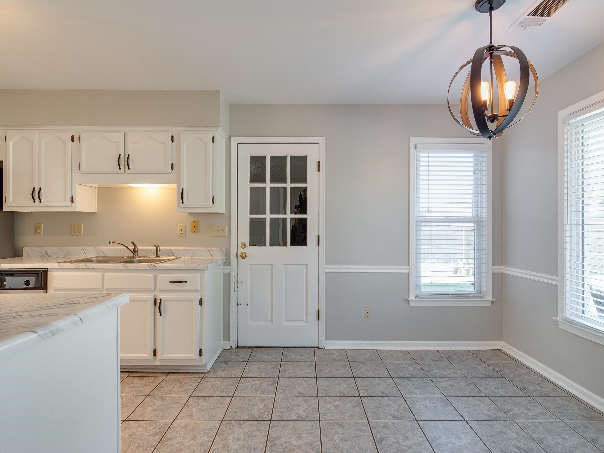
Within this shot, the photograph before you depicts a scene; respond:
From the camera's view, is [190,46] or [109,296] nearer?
[109,296]

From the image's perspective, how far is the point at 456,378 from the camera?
261cm

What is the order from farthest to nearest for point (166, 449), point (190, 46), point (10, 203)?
point (10, 203)
point (190, 46)
point (166, 449)

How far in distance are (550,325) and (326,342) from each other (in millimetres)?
1893

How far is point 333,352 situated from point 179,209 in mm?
1983

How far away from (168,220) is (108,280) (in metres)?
0.81

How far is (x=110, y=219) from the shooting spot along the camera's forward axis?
122 inches

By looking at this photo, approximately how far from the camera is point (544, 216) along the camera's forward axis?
2742 mm

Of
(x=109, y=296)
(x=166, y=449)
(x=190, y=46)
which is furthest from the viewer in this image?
(x=190, y=46)

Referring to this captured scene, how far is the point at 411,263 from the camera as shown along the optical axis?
3.24 metres

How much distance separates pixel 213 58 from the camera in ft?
7.80

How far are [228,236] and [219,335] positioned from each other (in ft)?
3.16

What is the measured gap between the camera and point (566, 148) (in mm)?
2515

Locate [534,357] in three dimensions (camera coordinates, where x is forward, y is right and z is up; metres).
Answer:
(2.84, 2.01, -1.13)

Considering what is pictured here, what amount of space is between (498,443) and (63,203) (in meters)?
3.67

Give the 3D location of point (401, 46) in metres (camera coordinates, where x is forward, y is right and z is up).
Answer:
(2.24, 0.68, 1.24)

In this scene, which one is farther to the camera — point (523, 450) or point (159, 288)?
point (159, 288)

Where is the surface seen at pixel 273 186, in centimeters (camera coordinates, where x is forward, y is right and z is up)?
(321, -28, 40)

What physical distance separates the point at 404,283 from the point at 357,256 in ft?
1.79

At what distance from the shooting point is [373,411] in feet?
6.99

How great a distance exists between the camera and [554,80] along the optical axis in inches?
104

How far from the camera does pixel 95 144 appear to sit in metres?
2.82

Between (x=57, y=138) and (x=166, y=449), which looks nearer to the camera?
(x=166, y=449)
